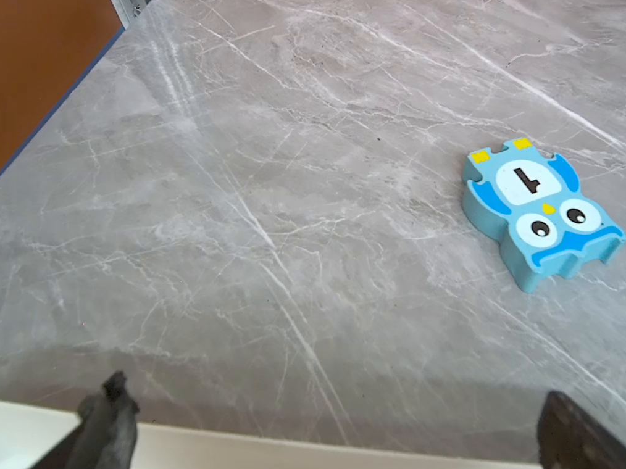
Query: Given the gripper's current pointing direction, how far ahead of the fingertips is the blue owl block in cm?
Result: Approx. 10.9 cm.
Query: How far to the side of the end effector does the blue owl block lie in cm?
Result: That's 8.7 cm right.
